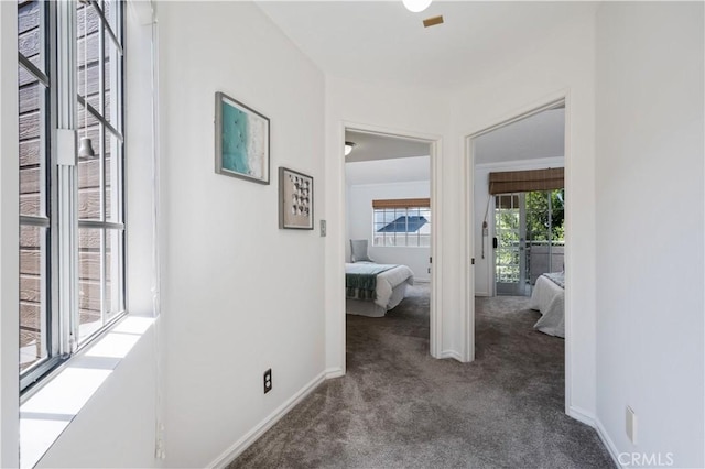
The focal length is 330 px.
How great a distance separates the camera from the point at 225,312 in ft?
5.07

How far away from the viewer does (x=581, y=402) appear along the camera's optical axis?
191 centimetres

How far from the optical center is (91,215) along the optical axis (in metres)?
1.01

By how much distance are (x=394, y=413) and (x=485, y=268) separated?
172 inches

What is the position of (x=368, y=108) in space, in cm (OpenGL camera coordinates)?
(13, 100, -262)

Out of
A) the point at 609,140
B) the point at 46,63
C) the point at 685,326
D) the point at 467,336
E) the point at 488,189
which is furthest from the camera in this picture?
the point at 488,189

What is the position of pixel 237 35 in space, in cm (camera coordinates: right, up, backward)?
(-57, 98, -163)

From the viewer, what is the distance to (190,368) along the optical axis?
1.37 metres

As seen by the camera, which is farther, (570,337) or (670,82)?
(570,337)

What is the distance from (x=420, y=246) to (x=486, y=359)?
502cm

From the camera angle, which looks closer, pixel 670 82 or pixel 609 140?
pixel 670 82

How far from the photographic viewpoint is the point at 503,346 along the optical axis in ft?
10.4

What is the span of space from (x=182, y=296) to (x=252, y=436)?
89 cm

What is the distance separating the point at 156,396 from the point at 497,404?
1.93 metres

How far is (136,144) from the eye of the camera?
121cm

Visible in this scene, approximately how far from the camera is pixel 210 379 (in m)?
1.46

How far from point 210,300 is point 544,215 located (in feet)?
18.7

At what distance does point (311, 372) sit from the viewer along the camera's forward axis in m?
2.29

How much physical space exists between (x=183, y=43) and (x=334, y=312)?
6.18ft

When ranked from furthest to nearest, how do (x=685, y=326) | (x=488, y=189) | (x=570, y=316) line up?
(x=488, y=189) > (x=570, y=316) > (x=685, y=326)

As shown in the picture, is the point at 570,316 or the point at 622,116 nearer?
the point at 622,116

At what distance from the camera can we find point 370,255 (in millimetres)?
8188

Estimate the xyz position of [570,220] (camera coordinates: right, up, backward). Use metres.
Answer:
(1.29, 0.08, -1.95)
